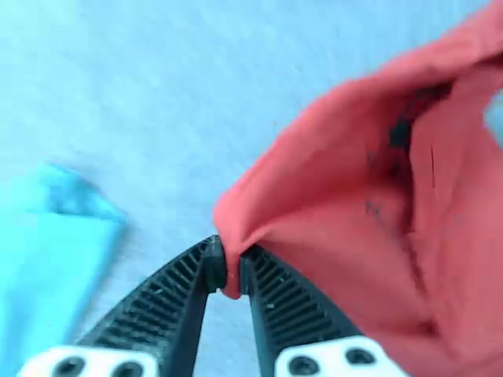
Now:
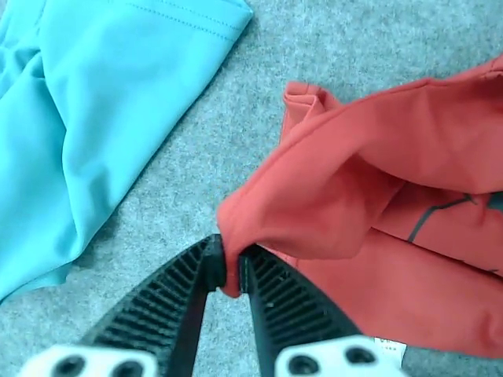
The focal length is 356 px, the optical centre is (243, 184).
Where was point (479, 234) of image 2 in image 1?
hidden
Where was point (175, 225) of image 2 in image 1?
out of view
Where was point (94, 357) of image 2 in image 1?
on the gripper
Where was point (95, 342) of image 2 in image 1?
on the gripper
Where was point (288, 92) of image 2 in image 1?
hidden
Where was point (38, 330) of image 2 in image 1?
out of view
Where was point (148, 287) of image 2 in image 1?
on the gripper
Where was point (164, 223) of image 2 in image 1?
out of view
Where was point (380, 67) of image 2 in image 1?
hidden
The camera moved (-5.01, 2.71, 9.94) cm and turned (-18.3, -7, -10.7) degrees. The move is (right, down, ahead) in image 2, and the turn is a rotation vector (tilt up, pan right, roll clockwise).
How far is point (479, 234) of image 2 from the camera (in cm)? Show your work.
In image 1: hidden, so can't triangulate
Estimated depth ≈ 17.2 cm
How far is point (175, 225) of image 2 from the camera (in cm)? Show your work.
In image 1: out of view, so can't triangulate
Estimated depth ≈ 21.4 cm
